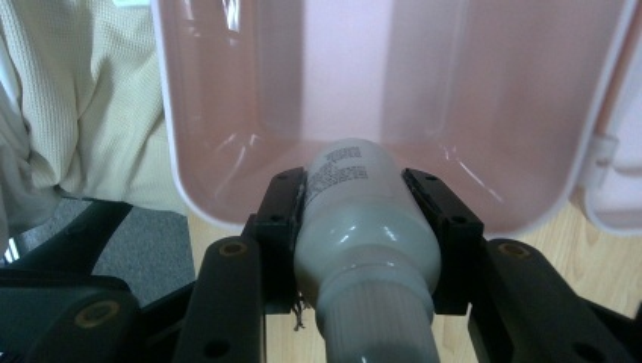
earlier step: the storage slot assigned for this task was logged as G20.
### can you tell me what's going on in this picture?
a black gripper is holding a pale bottle with a ribbed cap over an open pink container on a light wooden surface.

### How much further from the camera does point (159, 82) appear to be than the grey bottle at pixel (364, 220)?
19.2cm

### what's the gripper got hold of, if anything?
a pale grey-white bottle

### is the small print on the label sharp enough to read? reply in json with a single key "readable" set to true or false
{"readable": false}

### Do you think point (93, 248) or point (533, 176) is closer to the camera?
point (533, 176)

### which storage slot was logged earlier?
the storage slot logged earlier was G20.

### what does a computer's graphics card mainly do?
it mainly handles rendering images and video so they can be shown on a screen.

